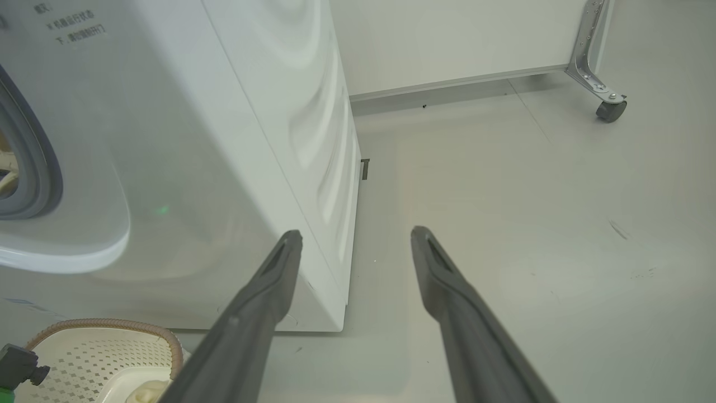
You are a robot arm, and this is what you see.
closest to cam between the washing machine located at (252, 140) and the bare floor located at (503, 196)?
Options: the bare floor | the washing machine
the washing machine
Could you estimate how far the surface at (373, 86) is from the camera?
Options: 148.1 cm | 69.5 cm | 32.6 cm
69.5 cm
what depth is the surface at (477, 305) at
Options: 6.8 cm | 69.7 cm | 32.1 cm | 14.8 cm
6.8 cm
which is deeper the surface at (377, 38) or the surface at (540, 232)
Options: the surface at (377, 38) | the surface at (540, 232)
the surface at (377, 38)
distance camera the surface at (533, 249)
Options: 43.6 cm | 64.1 cm
43.6 cm
The surface at (550, 61) — depth?
Options: 120.0 cm | 65.2 cm
65.2 cm
